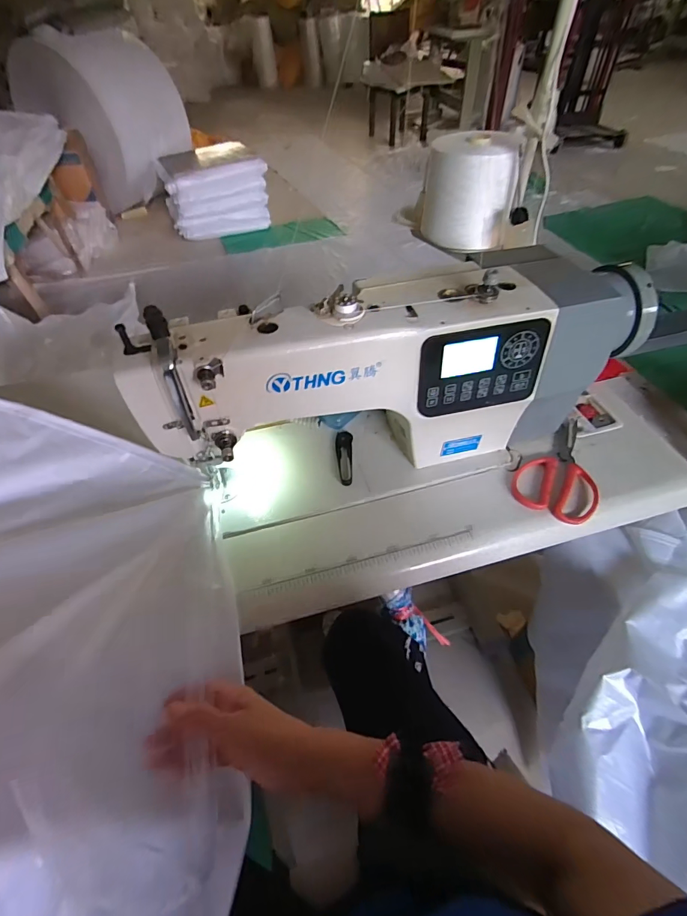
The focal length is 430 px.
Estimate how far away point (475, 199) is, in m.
0.699
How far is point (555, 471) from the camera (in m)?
0.584
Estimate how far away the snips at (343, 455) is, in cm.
61.5
